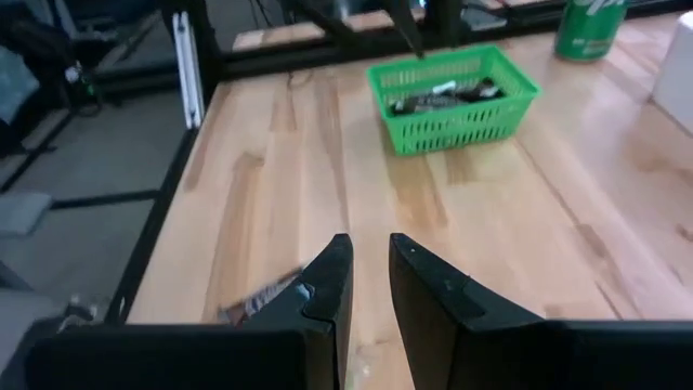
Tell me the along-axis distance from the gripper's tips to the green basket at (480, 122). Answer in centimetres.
25.2

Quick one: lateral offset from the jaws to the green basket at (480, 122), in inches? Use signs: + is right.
+4.8

